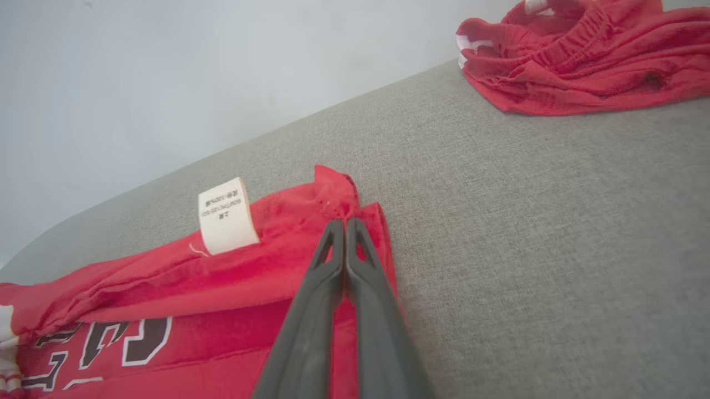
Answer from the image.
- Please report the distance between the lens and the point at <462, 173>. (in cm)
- 17.4 centimetres.
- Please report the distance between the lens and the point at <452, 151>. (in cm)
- 19.2 centimetres.
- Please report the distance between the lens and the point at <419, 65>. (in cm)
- 47.5 centimetres.
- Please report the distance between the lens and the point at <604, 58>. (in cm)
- 17.2 centimetres.
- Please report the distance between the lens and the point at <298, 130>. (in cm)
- 32.7 centimetres.
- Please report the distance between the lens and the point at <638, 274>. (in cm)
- 10.7 centimetres.
